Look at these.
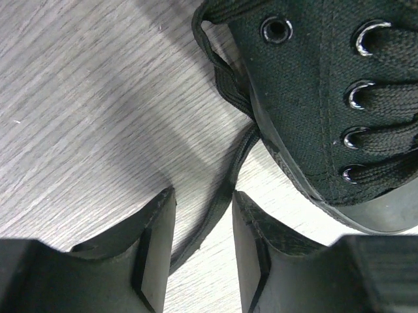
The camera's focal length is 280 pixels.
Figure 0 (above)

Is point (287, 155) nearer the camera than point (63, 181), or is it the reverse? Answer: Going with point (287, 155).
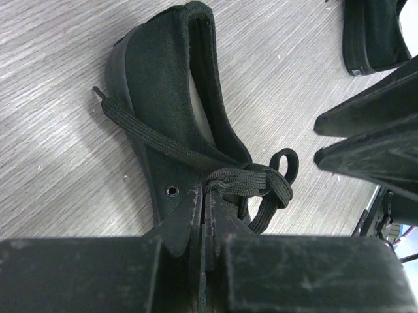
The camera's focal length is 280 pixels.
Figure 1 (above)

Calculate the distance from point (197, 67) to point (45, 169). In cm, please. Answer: Looks like 10.9 centimeters.
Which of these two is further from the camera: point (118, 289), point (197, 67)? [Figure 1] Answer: Point (197, 67), I'd say.
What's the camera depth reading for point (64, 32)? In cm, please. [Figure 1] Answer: About 17.2 centimeters.
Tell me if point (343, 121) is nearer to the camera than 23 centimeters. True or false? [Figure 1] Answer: True
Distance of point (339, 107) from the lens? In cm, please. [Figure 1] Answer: Close to 16.8 centimeters.
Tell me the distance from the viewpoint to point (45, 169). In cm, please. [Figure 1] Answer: That's 16.7 centimeters.
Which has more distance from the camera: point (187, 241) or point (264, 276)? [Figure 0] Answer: Looks like point (187, 241).
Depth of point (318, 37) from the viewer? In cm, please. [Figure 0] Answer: Approximately 6.8 centimeters.
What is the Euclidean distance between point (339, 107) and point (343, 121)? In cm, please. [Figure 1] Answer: They're about 1.0 centimeters apart.
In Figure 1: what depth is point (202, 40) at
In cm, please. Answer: I'd estimate 15.6 centimeters.
